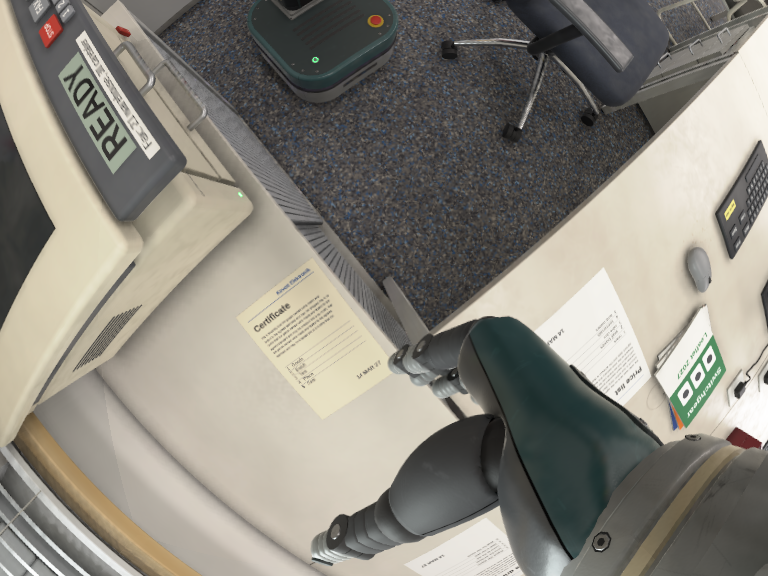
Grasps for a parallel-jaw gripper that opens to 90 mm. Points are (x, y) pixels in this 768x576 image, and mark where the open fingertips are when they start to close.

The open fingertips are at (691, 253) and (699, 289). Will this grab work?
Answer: No

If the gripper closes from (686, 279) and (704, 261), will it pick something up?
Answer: Yes

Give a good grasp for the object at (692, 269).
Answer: [[685, 275], [699, 243]]

